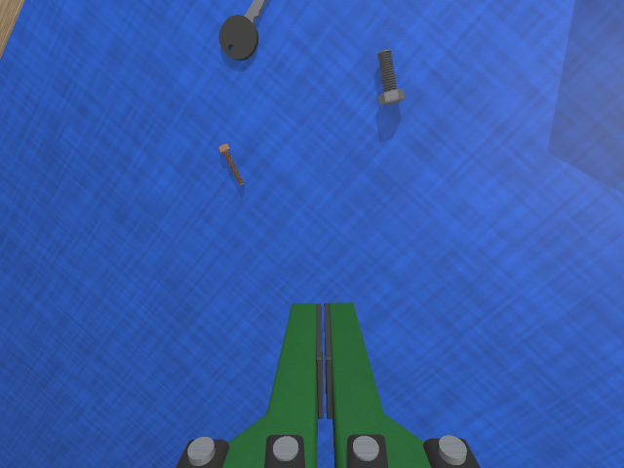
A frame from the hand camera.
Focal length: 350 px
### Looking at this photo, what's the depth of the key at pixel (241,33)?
About 8.2 in from the camera.

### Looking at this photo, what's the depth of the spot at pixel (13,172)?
About 10.7 in from the camera.

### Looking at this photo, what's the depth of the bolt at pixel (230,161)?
About 9.0 in from the camera.

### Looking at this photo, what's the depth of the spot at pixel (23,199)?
About 10.9 in from the camera.

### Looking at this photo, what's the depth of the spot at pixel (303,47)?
About 8.2 in from the camera.

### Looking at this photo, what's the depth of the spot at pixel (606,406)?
About 8.6 in from the camera.

